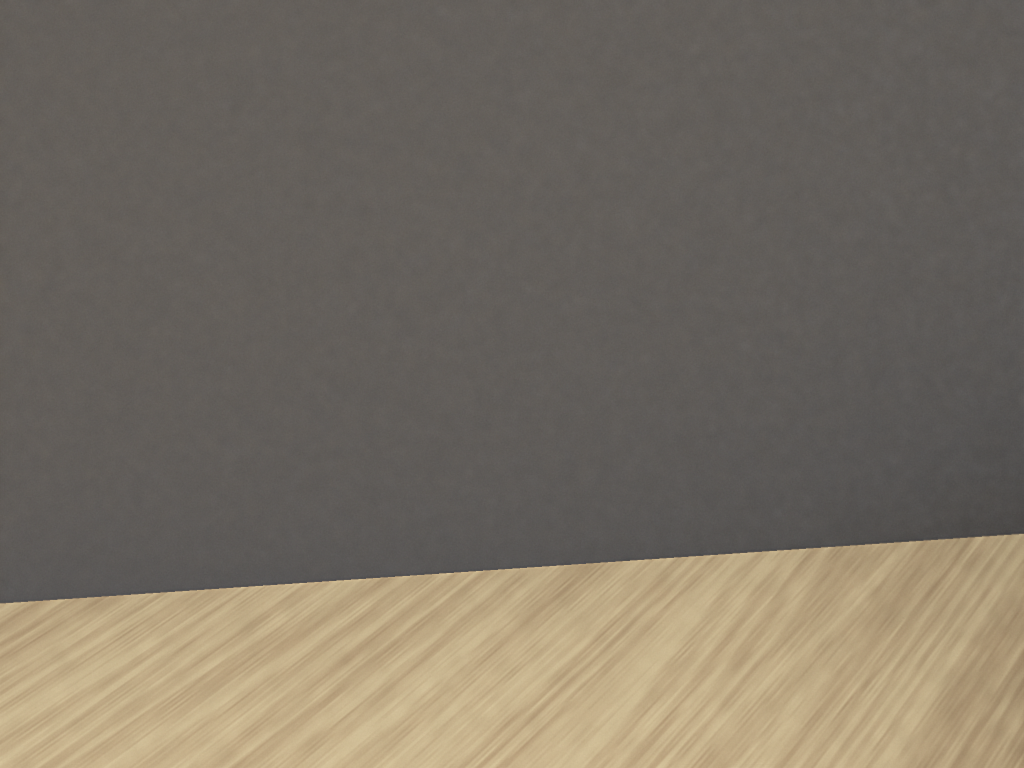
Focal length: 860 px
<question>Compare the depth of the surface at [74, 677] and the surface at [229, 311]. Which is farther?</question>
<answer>The surface at [74, 677].</answer>
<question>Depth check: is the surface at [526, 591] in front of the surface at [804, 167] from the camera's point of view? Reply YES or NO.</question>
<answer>NO.</answer>
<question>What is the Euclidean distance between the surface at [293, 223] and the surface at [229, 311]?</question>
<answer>0.021 meters.</answer>
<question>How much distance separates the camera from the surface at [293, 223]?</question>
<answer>0.129 meters.</answer>
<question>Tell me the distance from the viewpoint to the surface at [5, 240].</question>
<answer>0.126 meters.</answer>
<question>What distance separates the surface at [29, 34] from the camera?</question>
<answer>0.105 meters.</answer>
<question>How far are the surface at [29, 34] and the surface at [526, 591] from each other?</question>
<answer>0.149 meters.</answer>
